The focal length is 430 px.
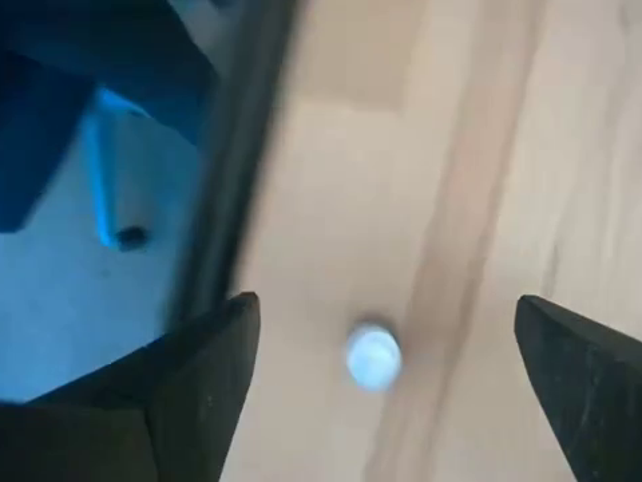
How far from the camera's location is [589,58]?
16.0cm

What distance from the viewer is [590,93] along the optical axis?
0.16 meters

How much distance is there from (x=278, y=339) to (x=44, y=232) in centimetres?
108.4

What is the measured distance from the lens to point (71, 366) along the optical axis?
3.477ft

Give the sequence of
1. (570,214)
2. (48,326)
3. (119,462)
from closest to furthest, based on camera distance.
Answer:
(119,462) → (570,214) → (48,326)

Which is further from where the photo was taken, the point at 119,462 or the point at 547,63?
the point at 547,63

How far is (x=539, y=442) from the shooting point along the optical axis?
16.0cm

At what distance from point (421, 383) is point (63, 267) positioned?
3.595ft

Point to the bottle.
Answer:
(373,355)

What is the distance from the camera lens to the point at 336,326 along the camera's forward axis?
0.17m

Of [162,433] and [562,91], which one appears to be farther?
[562,91]

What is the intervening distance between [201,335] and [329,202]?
4.12 inches

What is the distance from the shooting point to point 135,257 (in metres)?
1.03

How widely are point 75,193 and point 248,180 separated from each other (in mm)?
1022

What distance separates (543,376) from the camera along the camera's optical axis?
3.43 inches

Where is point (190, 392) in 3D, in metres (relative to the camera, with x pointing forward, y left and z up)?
(0.070, 0.021, -0.024)

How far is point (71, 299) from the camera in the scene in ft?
3.46

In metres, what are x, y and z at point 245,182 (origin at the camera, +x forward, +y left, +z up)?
(0.175, 0.030, 0.023)
